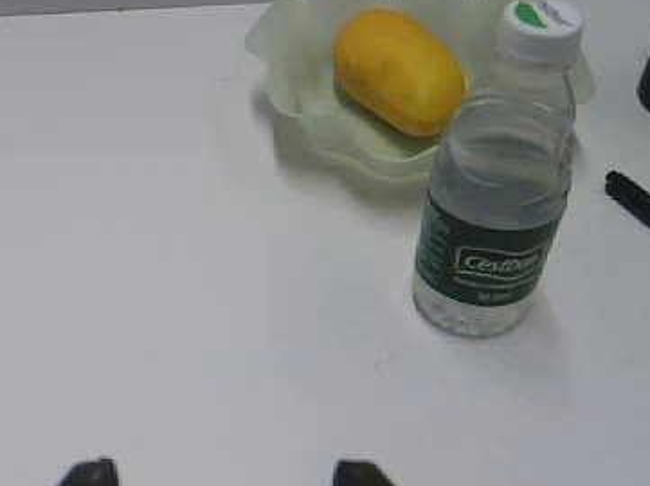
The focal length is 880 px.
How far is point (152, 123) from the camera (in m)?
0.593
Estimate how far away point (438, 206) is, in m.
0.417
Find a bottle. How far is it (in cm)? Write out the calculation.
Location: (499, 180)
Edge pixels: (438, 151), (570, 180)
Span in the image = sqrt((570 - 438)**2 + (180 - 151)**2) = 135 px
Real span ~ 5.8 cm
Distance from the camera = focal length * real span / span in the image = 880 * 5.8 / 135 = 37.8 cm
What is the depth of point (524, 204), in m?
0.394
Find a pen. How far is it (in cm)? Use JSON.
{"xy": [623, 189], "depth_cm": 52.8}
